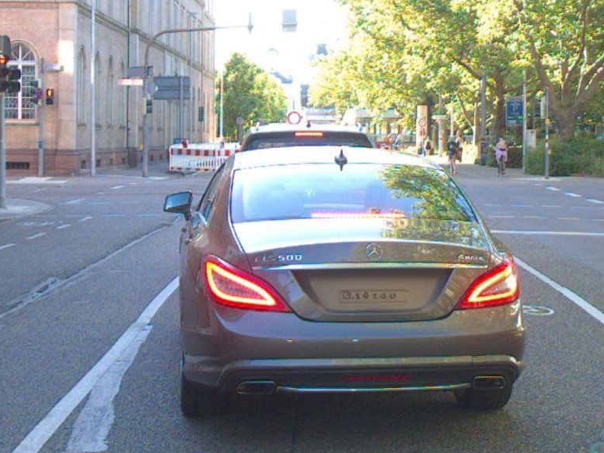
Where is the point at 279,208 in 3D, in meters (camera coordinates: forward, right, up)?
(6.63, -0.12, 0.09)

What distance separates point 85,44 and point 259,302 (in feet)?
137

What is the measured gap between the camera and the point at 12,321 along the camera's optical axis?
35.9 feet

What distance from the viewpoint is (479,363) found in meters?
6.18

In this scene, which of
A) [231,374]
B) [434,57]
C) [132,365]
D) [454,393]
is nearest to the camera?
[231,374]

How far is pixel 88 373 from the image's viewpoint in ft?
28.0

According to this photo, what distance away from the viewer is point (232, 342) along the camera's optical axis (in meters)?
6.10

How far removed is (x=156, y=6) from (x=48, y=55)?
1961 centimetres

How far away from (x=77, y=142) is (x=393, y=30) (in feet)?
106

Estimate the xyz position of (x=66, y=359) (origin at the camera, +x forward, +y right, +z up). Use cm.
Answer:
(898, -164, -88)

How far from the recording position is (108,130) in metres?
51.7

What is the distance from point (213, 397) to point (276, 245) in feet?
2.58

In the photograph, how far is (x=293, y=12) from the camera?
48.1 meters

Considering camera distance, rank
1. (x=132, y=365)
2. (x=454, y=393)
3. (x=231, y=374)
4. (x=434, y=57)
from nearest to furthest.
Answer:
(x=231, y=374), (x=454, y=393), (x=132, y=365), (x=434, y=57)

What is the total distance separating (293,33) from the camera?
158ft

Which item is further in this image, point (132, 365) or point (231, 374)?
point (132, 365)

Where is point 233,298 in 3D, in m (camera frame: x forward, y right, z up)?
(6.21, -0.33, -0.33)

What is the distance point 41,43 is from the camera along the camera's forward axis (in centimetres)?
4472

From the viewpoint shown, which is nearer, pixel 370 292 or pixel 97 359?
pixel 370 292

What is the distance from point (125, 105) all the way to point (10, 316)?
150ft

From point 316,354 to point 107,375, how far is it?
2.65m

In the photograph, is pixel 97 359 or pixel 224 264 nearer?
pixel 224 264

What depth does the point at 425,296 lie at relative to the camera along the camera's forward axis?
620 cm
